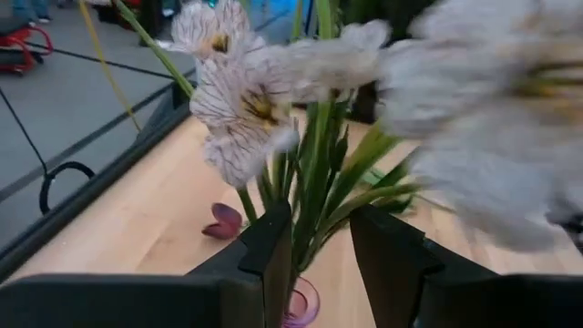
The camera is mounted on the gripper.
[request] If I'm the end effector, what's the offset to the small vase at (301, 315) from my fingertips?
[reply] left: 3 mm, down: 204 mm and forward: 148 mm
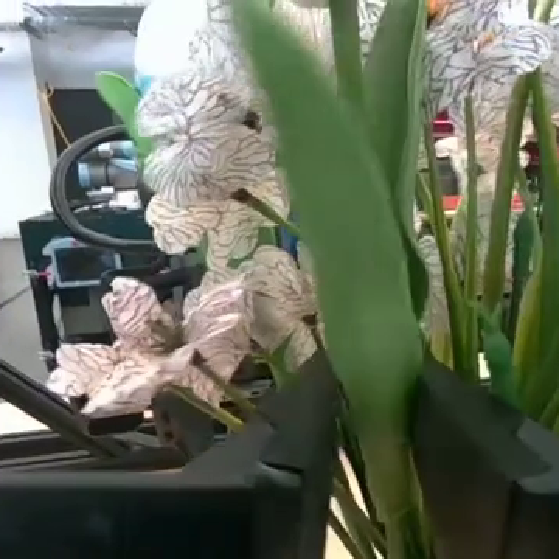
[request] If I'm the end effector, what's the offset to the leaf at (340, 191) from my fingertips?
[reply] left: 8 mm, up: 40 mm and back: 11 mm
